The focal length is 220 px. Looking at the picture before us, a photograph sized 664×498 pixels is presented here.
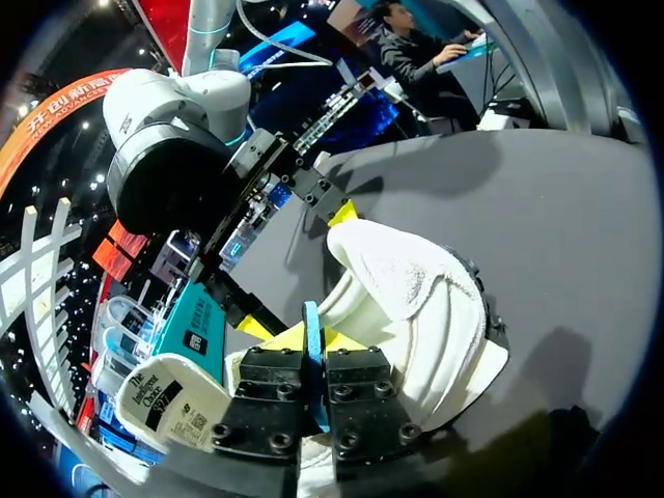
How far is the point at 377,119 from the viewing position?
84.37 inches

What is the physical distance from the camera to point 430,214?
227 mm

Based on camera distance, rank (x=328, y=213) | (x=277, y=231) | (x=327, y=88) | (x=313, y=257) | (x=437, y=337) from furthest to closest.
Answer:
(x=327, y=88)
(x=277, y=231)
(x=313, y=257)
(x=328, y=213)
(x=437, y=337)

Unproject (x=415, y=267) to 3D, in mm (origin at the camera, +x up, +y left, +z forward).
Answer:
(-7, -32, 72)

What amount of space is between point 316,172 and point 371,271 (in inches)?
3.14

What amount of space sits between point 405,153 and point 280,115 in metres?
2.22

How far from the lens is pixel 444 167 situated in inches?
9.88

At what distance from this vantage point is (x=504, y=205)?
15.0cm

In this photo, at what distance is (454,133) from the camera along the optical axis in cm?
27.3

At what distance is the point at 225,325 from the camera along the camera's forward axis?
51.8cm

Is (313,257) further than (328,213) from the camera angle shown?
Yes

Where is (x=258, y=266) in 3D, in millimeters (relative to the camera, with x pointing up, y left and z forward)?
(-50, 186, 601)

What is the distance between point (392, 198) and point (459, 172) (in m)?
0.11

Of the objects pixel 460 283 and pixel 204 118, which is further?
pixel 204 118

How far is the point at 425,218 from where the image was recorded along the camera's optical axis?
8.99 inches

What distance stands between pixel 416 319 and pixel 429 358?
19 millimetres

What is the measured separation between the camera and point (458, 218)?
19.1 cm
